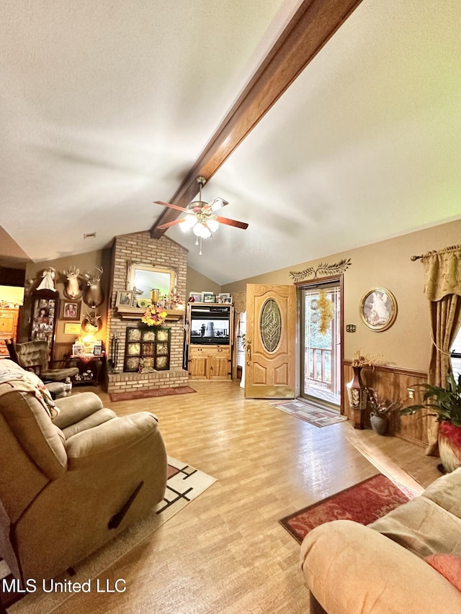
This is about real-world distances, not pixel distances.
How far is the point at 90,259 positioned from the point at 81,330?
5.31 feet

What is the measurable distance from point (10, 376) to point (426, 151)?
3361 millimetres

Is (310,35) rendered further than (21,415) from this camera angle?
Yes

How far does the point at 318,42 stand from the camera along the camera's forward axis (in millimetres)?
1541

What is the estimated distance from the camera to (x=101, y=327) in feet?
18.7

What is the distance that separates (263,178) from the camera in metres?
3.13

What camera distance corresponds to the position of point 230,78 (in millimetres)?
1868

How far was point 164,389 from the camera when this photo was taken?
205 inches

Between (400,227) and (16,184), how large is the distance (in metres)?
4.29

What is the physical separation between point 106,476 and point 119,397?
10.9ft

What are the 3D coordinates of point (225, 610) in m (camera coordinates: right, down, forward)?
(-0.03, 1.43, 1.19)

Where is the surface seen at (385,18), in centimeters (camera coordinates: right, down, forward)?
(88, -164, 144)

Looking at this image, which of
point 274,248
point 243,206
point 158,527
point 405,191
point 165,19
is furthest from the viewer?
point 274,248

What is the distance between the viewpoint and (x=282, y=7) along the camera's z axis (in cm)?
143

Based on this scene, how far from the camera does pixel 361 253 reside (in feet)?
12.2

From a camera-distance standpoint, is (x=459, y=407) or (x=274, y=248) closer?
(x=459, y=407)

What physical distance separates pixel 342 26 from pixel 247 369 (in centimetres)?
430

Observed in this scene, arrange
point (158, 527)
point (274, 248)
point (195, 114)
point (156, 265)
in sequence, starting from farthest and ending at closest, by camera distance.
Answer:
point (156, 265), point (274, 248), point (195, 114), point (158, 527)

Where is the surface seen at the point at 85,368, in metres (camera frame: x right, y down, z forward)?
(-2.97, 1.25, 5.18)

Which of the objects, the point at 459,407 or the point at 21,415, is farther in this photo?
the point at 459,407

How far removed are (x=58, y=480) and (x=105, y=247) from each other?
555 cm

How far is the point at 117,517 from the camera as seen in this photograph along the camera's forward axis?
1.48 m

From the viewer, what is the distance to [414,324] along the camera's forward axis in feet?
10.1
